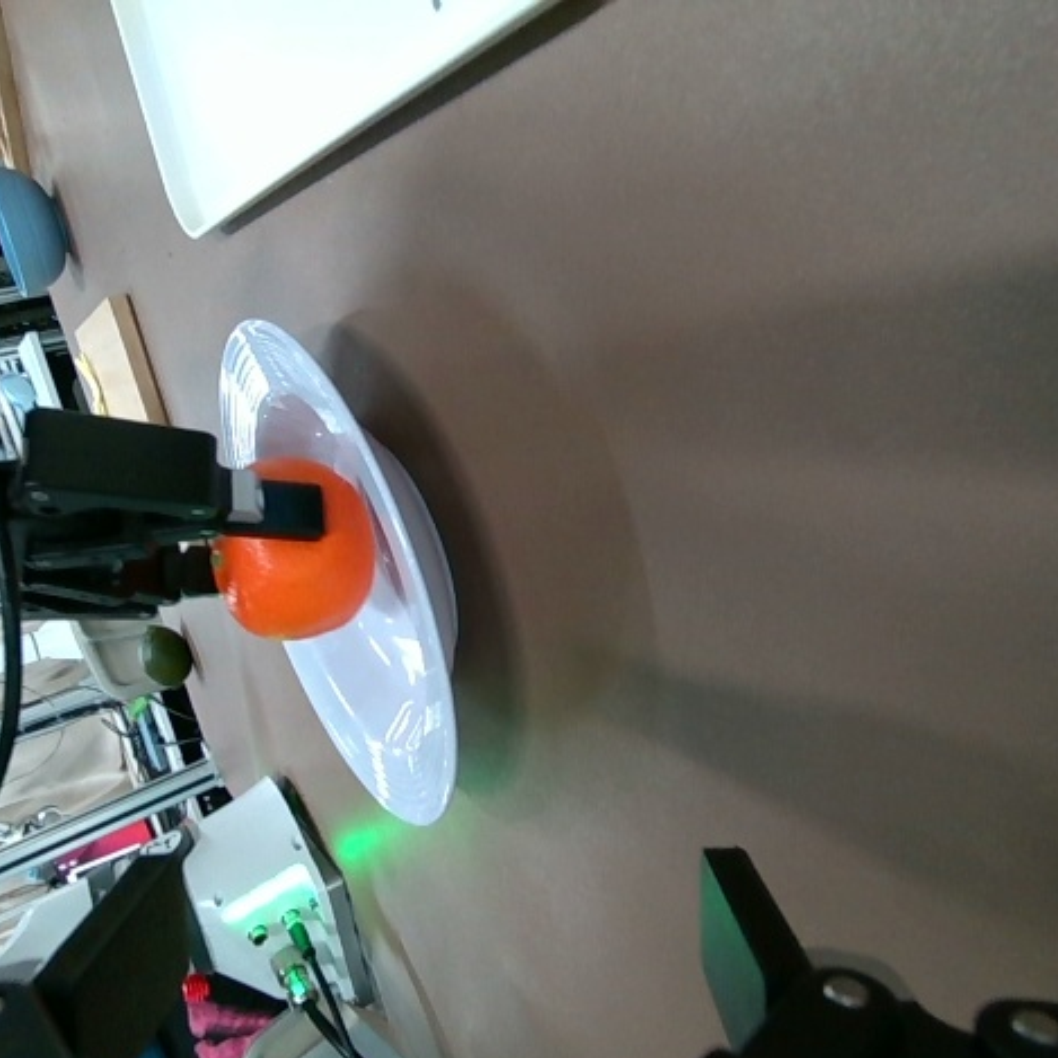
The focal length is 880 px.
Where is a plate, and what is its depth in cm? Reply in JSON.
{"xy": [375, 675], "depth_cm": 40.8}
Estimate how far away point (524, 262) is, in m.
0.233
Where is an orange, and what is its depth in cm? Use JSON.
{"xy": [285, 587], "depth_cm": 32.8}
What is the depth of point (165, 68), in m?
0.428
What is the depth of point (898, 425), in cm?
15.2
